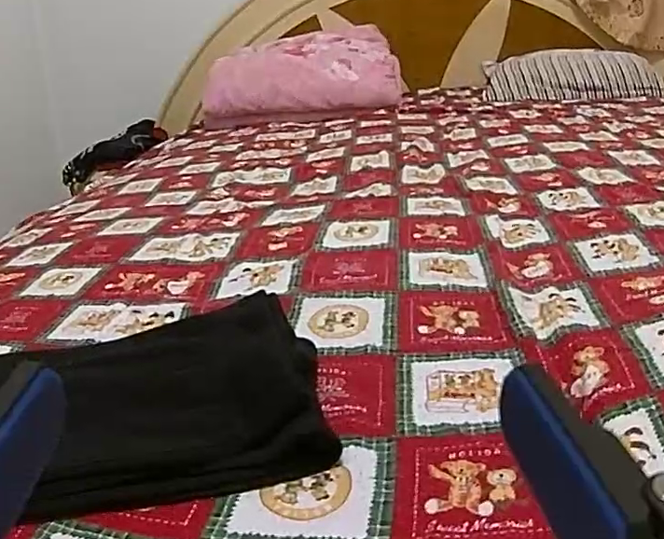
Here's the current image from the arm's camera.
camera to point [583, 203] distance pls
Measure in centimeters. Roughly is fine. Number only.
67

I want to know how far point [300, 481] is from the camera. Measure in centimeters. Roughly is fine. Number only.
31

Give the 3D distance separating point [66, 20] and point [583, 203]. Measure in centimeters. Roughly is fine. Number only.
207

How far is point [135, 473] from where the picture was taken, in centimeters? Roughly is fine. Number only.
29

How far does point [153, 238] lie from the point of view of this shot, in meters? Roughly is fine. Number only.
0.73

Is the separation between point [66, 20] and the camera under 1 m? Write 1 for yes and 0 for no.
0

